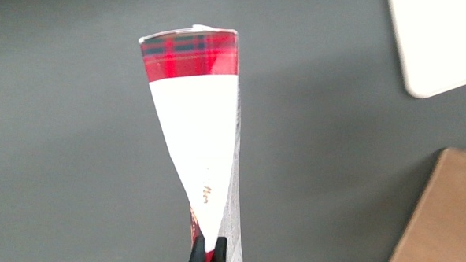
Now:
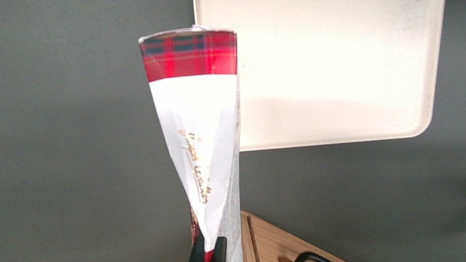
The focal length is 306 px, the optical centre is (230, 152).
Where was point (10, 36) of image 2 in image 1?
hidden
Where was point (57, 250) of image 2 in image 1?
[283, 221]
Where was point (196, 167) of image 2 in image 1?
moved
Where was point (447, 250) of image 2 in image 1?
out of view
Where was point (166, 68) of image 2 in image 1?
moved
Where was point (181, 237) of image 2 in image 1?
[392, 184]
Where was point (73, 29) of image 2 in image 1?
[274, 22]
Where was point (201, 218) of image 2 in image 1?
moved
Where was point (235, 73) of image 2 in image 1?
moved
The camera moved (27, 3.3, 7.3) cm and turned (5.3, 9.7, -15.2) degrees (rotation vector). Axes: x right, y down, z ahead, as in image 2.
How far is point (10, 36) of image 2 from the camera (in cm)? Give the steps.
Match in image 1: hidden, so can't triangulate
Depth by eye ≈ 45.3 cm
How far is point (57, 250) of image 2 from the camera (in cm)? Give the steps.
Match in image 1: (283, 221)
Lens distortion: small
With the camera's turn undone = (283, 221) rotated by (-5.3, -9.7, 15.2) degrees = (208, 255)
Parallax in x = 208 − 57 = 151 px
Pixels from centre = 208 − 230 = -22 px
Depth = (focal length × move right − pixels from centre × move ahead) / parallax = (306 × 27 − (-22) × 7.3) / 151 = (8262 − (-160.6)) / 151 = 8422.6 / 151 = 55.8 cm
